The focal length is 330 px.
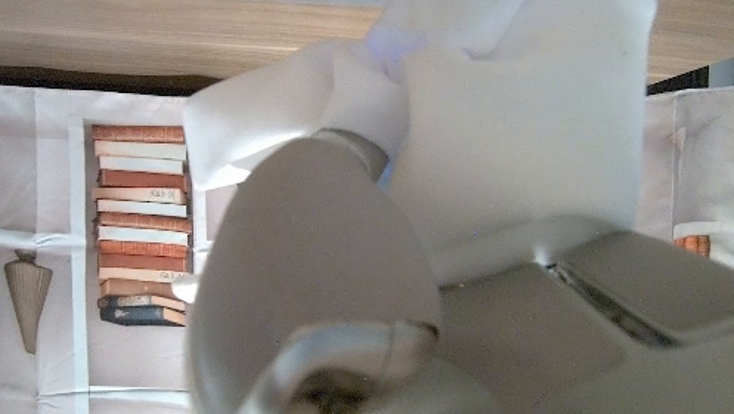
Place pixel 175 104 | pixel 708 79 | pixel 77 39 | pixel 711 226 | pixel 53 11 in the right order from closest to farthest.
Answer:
pixel 53 11
pixel 77 39
pixel 175 104
pixel 708 79
pixel 711 226

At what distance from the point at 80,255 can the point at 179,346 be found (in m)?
0.18

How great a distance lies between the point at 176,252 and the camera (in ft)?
1.45

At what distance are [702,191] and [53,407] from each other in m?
0.98

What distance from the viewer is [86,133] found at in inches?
16.76

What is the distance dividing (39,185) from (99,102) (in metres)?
0.13

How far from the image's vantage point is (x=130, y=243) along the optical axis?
440 millimetres

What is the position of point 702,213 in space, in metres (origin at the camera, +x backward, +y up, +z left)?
(-0.513, -0.009, -0.498)

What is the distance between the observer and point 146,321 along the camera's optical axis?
448mm

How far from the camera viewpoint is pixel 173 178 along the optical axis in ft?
1.42

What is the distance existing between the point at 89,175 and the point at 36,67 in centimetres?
14.7

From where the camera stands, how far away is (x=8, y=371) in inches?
17.45

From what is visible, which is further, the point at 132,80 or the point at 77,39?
the point at 132,80

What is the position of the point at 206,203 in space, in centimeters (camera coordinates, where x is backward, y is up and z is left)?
(-43.5, 0.5, 22.0)

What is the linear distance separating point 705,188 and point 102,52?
830 millimetres

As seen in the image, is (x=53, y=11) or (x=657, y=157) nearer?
(x=53, y=11)

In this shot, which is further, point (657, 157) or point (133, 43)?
point (657, 157)

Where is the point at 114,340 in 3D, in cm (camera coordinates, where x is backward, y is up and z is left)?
(-44.7, -17.4, 35.8)

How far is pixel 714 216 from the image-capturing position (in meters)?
0.51

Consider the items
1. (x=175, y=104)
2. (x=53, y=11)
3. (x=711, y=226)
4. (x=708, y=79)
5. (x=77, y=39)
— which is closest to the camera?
(x=53, y=11)

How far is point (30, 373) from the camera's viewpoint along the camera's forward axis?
442 millimetres

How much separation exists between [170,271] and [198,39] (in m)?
0.29

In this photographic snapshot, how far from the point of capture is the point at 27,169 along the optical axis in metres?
0.42
